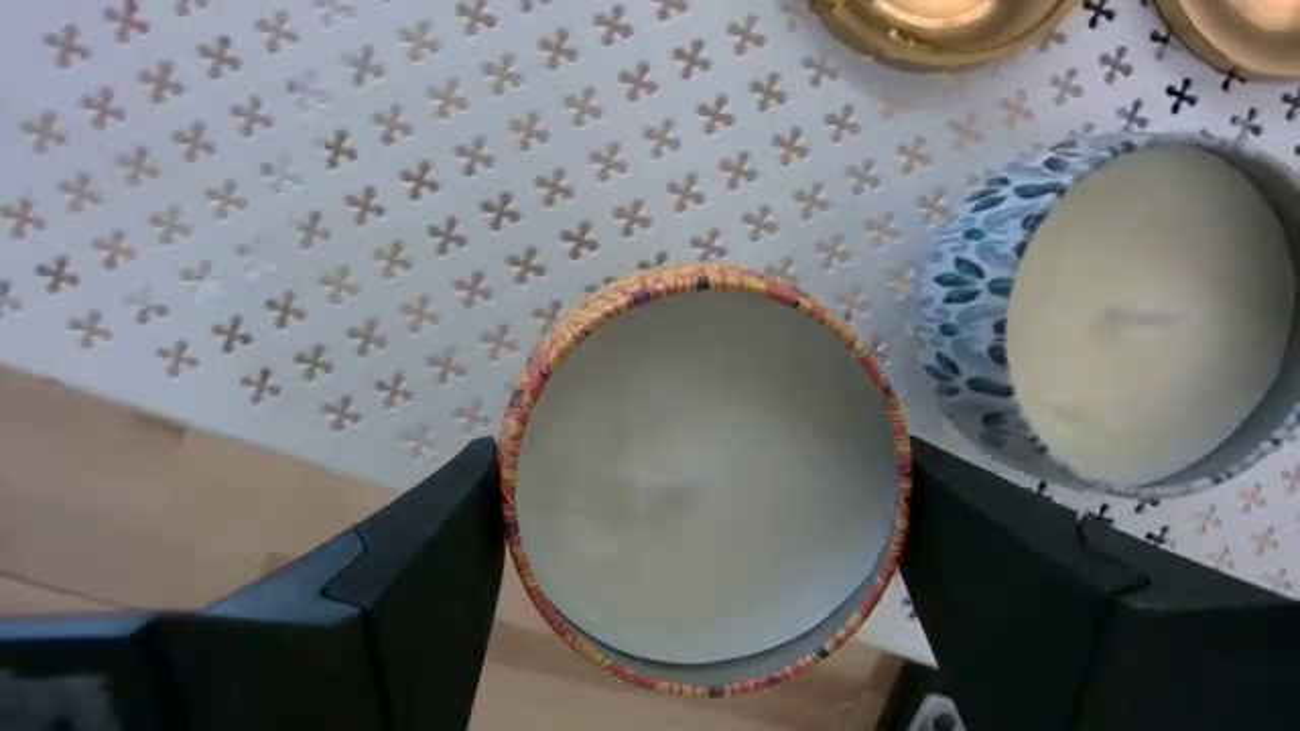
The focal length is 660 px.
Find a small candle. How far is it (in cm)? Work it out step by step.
Position in the image: (1152, 295)
Edge pixels: (1043, 437), (1256, 189)
Apparent size = sqrt((1256 - 1043)^2 + (437 - 189)^2) = 327 px
Actual size ≈ 5.2 cm
Distance from the camera = focal length * actual size / apparent size = 660 * 5.2 / 327 = 10.5 cm
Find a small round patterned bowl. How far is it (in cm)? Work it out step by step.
Position in the image: (705, 457)
Edge pixels: (502, 480), (908, 480)
Apparent size = 908 - 502 = 406 px
Actual size ≈ 5.9 cm
Distance from the camera = focal length * actual size / apparent size = 660 * 5.9 / 406 = 9.6 cm
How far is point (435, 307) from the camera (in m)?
0.13
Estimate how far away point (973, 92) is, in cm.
13.3
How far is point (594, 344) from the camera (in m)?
0.10
